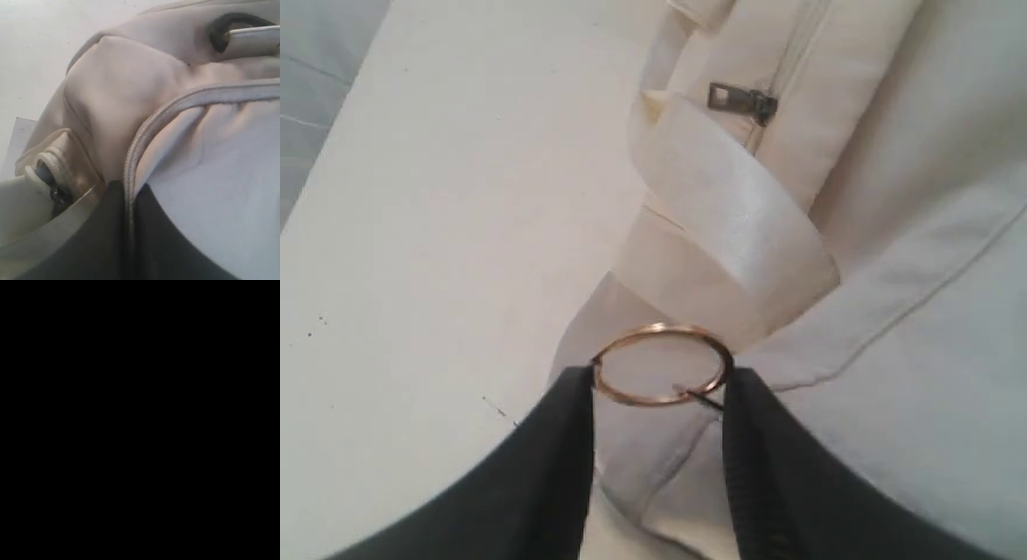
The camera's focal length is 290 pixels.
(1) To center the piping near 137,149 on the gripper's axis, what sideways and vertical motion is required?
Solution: 4 millimeters right and 22 millimeters up.
